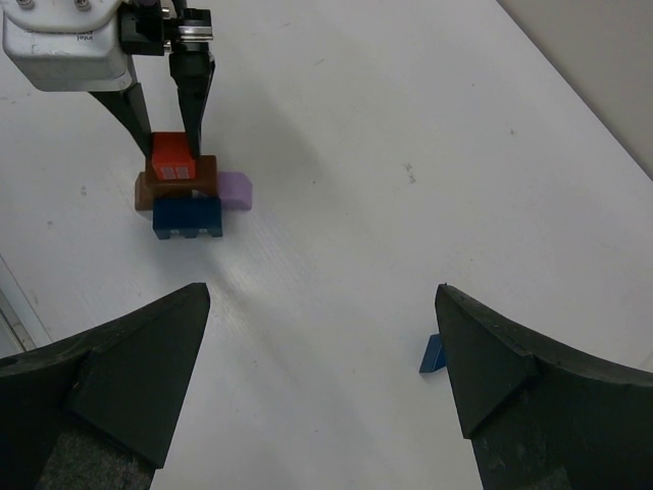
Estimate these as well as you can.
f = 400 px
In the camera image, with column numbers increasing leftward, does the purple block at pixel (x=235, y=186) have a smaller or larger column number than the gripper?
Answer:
Larger.
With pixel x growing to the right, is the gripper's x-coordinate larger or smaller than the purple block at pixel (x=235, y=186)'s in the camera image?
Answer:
Larger.
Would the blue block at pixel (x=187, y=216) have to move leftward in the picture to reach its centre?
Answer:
No.
